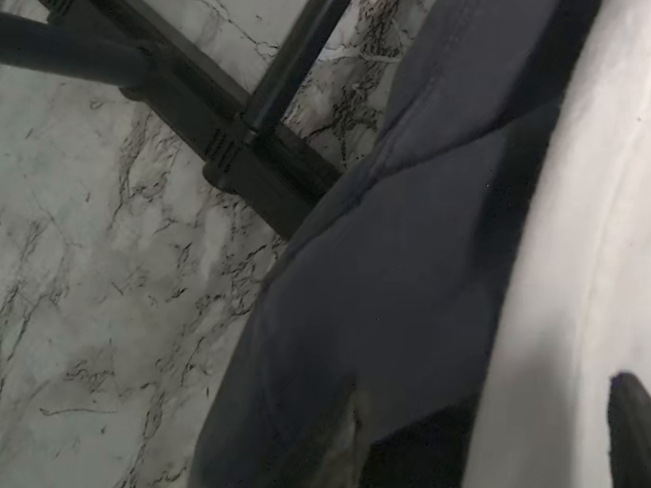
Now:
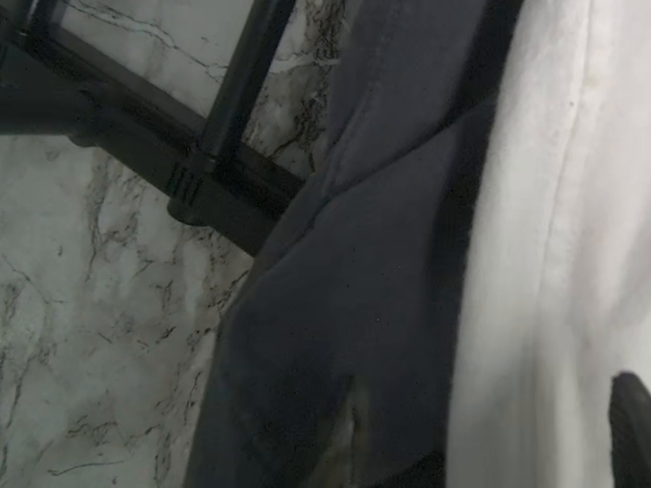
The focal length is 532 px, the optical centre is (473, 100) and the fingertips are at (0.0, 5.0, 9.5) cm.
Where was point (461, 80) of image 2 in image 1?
[515, 87]
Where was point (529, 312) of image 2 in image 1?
[574, 309]
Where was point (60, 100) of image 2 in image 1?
[116, 51]
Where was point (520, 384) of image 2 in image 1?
[555, 379]
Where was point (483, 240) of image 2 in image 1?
[538, 233]
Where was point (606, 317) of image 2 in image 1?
[645, 327]
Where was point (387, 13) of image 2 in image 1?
[459, 14]
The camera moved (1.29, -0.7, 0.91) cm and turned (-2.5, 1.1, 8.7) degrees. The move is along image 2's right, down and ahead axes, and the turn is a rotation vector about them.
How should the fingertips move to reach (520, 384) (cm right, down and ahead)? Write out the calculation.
In image 1: (555, 379)
Lens distortion: small
Without the rotation = (555, 379) rotated by (2.5, -1.1, -8.7) degrees = (581, 335)
Disparity in x = 581 - 520 = 61 px
Pixels from centre = 581 - 473 = 108 px
Depth = (focal length * move right - pixels from centre * move ahead) / disparity = (532 * 1.29 - 108 * 0.91) / 61 = (686.28 - 98.28) / 61 = 588 / 61 = 9.6 cm
Right of the camera ≈ 0.9 cm
Down from the camera ≈ 4.8 cm
From the fingertips = (right, down, depth) - fingertips = (0.9, 4.8, 9.6) - (0.0, 5.0, 9.5) = (0.9, -0.2, 0.1) cm
Would the fingertips close on that exact spot? yes
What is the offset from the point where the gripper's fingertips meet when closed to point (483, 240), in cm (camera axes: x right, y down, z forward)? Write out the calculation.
In image 1: (538, 233)
Lens distortion: small
Without the rotation = (538, 233) rotated by (2.5, -1.1, -8.7) degrees = (545, 198)
Disparity in x = 545 - 483 = 62 px
Pixels from centre = 545 - 473 = 72 px
Depth = (focal length * move right - pixels from centre * move ahead) / disparity = (532 * 1.29 - 72 * 0.91) / 62 = (686.28 - 65.52) / 62 = 620.76 / 62 = 10.0 cm
Right of the camera = (x - centre x) * depth / focal length = (483 - 473) * 10.0 / 532 = 0.2 cm
Down from the camera = (y - centre y) * depth / focal length = (240 - 100) * 10.0 / 532 = 2.6 cm
From the fingertips = (right, down, depth) - fingertips = (0.2, 2.6, 10.0) - (0.0, 5.0, 9.5) = (0.2, -2.4, 0.5) cm
Would the fingertips close on that exact spot? no
